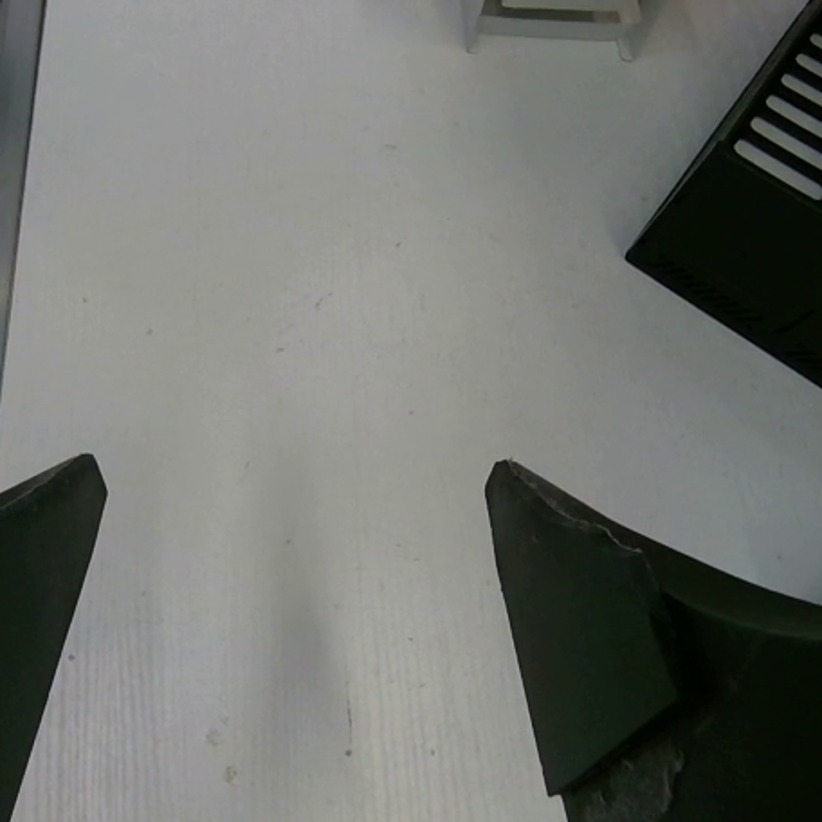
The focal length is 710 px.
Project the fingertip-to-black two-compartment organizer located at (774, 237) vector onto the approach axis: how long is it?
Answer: 18.1 centimetres
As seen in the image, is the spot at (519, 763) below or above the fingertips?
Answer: below
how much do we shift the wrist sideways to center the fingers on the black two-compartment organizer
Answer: 21.2 centimetres right
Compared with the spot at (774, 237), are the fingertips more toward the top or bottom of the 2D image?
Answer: bottom
